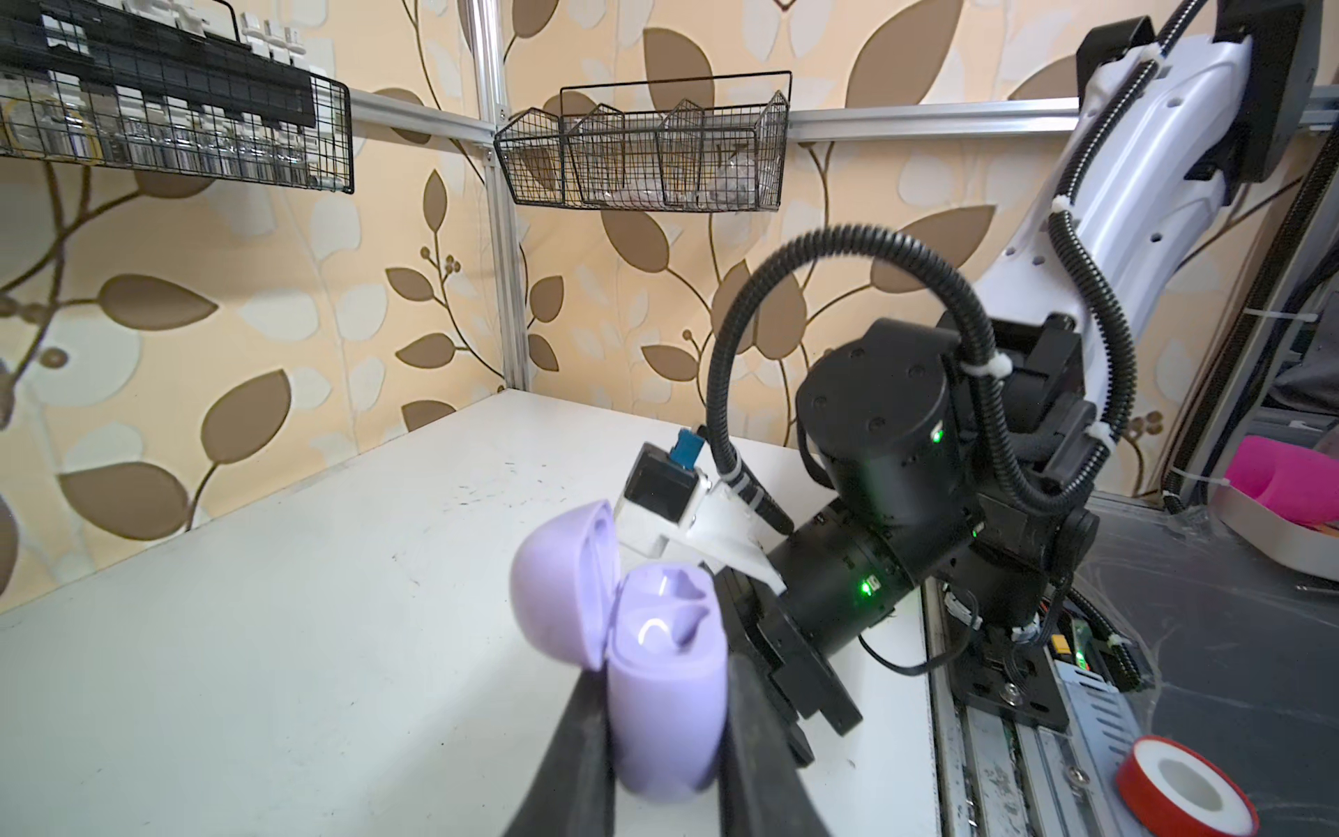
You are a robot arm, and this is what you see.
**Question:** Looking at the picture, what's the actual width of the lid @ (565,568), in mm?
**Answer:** 19 mm.

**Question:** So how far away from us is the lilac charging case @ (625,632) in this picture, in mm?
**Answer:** 78 mm.

